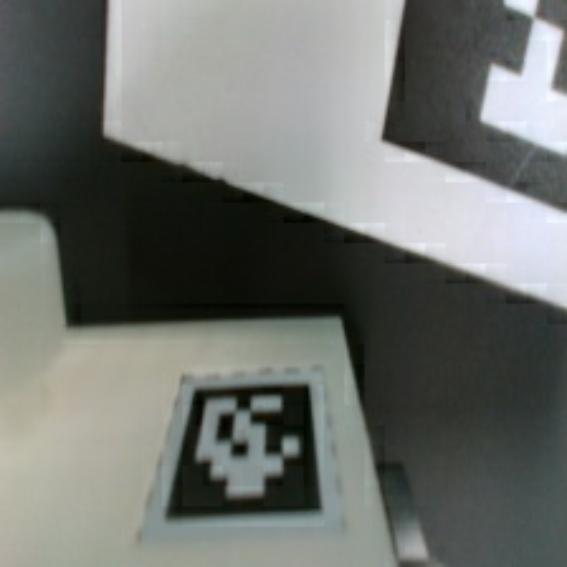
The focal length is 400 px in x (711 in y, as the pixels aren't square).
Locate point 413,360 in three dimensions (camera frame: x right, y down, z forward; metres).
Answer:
(0.031, 0.011, 0.100)

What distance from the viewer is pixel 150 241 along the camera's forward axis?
0.093 m

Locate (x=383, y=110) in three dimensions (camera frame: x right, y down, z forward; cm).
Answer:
(2.1, -2.1, 8.9)

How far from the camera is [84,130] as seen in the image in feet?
0.291

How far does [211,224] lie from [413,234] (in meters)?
0.047

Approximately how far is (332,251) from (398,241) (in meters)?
0.015

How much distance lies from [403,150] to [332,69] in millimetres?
19

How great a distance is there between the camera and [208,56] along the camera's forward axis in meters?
0.086

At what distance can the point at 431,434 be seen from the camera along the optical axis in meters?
0.104

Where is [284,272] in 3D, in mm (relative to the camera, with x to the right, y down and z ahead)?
(-1, -1, 95)

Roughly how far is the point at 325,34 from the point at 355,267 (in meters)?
0.030

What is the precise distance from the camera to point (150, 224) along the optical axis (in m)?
0.093

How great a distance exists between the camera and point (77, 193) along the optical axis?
92 millimetres

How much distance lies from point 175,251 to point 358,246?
4.3 centimetres

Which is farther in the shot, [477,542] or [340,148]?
[477,542]

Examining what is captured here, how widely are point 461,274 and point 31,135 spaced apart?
10.0 cm

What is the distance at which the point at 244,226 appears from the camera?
93 millimetres

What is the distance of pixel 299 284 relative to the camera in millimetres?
95

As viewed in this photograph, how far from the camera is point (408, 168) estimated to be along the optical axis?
3.58 inches

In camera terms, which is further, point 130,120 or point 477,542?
point 477,542
